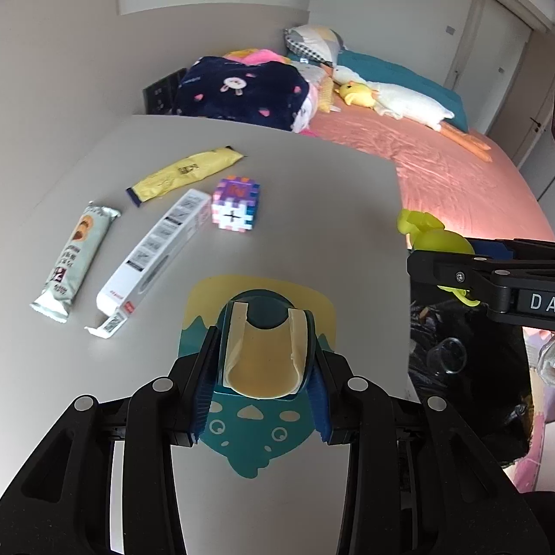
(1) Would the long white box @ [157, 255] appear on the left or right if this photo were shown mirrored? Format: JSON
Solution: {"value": "right"}
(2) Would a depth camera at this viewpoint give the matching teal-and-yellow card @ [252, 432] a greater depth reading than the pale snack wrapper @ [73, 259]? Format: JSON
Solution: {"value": "no"}
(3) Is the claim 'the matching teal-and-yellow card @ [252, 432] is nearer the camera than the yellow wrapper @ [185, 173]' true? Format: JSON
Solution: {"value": "yes"}
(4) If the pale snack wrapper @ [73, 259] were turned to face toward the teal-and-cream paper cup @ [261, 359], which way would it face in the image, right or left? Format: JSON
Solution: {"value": "right"}
